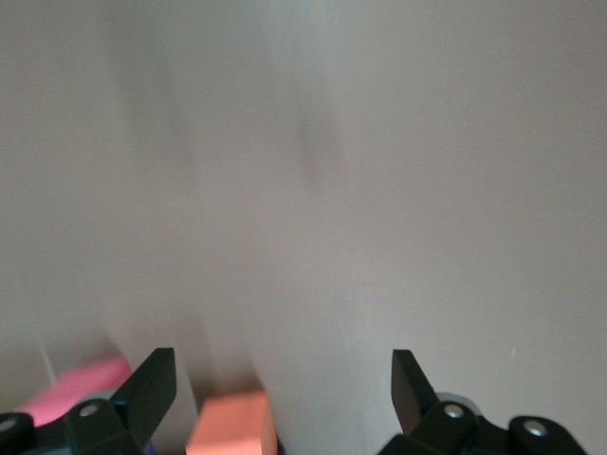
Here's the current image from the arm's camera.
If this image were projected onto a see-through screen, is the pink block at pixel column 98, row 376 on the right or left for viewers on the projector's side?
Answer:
left
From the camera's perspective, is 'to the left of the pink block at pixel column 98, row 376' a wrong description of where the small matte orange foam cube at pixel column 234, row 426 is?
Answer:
yes
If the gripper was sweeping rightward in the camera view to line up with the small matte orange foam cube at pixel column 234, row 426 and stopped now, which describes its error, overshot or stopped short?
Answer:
overshot
